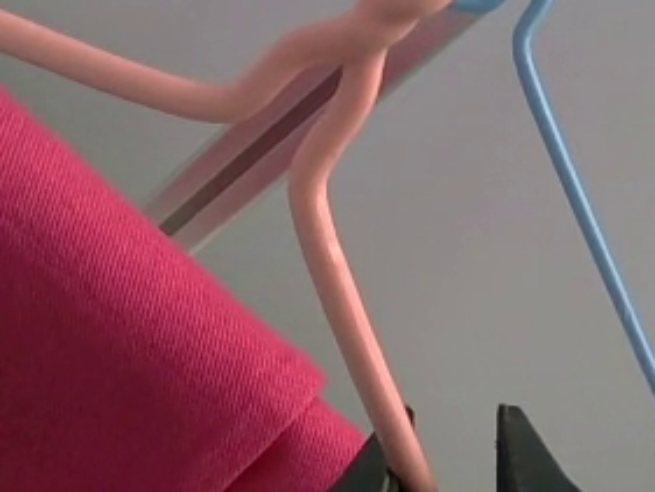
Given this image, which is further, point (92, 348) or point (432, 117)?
point (432, 117)

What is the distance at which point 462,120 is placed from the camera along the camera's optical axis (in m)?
0.548

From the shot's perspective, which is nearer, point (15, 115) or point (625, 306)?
point (15, 115)

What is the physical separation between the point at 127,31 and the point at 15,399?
40.3 cm

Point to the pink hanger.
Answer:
(322, 197)

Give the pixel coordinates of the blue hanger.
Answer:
(586, 218)

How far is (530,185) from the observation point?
547 millimetres

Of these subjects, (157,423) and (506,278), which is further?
(506,278)

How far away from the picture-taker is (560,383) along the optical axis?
0.585 meters

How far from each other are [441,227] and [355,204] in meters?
0.058

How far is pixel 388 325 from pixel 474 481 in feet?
0.433

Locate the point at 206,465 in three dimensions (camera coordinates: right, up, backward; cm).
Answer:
(-3.2, -6.0, -25.2)

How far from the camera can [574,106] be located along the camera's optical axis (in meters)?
0.521

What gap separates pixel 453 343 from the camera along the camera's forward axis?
0.602m

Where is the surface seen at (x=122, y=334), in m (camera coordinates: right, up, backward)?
(-0.053, -0.024, -0.249)

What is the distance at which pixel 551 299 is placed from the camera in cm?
56.7

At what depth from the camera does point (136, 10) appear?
0.614 metres

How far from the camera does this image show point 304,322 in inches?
25.03

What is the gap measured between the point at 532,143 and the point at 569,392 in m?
0.169
